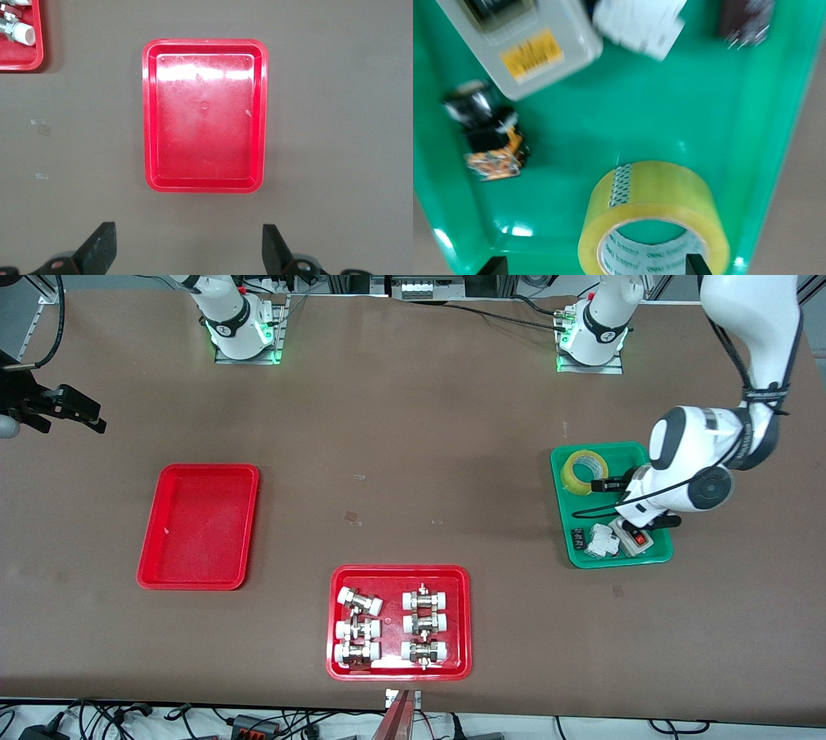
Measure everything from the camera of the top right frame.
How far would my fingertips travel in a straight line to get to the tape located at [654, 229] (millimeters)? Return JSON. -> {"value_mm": 115}
